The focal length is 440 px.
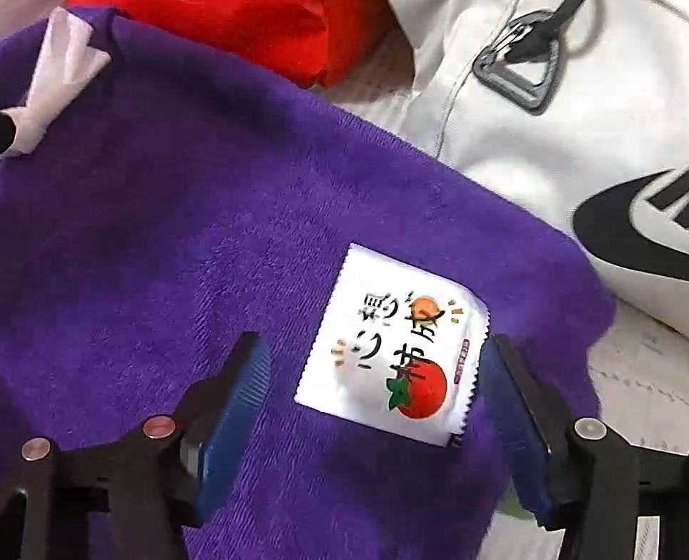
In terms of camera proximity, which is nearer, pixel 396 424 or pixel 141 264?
pixel 396 424

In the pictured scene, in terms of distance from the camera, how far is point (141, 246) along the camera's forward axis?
17.9 cm

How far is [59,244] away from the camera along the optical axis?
0.174 m

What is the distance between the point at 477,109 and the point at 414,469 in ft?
0.453

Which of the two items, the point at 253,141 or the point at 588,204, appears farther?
the point at 253,141

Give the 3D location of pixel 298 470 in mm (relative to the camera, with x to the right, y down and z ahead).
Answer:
(-17, 69, 149)

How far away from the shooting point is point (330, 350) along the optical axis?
166 millimetres

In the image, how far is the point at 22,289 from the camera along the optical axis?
163 mm

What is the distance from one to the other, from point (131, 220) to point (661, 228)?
225mm

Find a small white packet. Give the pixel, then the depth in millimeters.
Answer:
[394, 351], 164 millimeters

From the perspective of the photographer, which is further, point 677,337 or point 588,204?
point 677,337

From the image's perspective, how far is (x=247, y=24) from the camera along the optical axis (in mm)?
187

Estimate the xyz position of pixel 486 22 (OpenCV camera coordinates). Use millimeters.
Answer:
(55, -100, 145)

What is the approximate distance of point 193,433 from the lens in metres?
0.079

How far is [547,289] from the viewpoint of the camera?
0.156 meters

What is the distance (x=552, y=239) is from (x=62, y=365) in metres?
0.205

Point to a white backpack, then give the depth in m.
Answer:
(687, 65), 0.105 m

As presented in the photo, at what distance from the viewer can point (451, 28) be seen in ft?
0.526

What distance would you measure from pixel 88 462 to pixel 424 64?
0.676 ft
